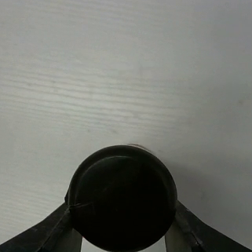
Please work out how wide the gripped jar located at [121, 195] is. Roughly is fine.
4 cm
